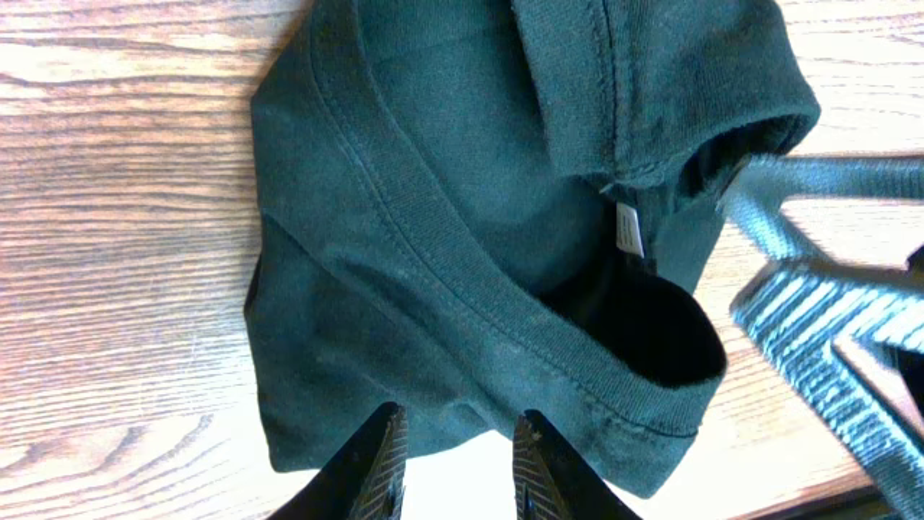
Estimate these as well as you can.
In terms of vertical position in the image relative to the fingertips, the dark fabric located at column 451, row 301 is further up.
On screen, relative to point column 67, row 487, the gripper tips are higher.
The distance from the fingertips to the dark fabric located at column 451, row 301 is 65 millimeters.
